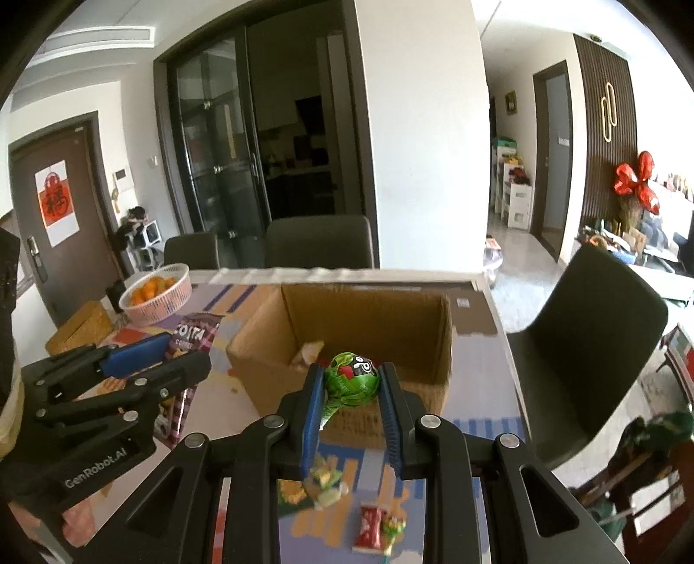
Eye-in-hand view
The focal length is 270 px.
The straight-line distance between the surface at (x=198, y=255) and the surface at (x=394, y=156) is 1004mm.
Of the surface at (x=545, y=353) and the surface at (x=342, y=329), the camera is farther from the surface at (x=545, y=353).
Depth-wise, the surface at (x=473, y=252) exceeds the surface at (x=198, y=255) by 469mm.
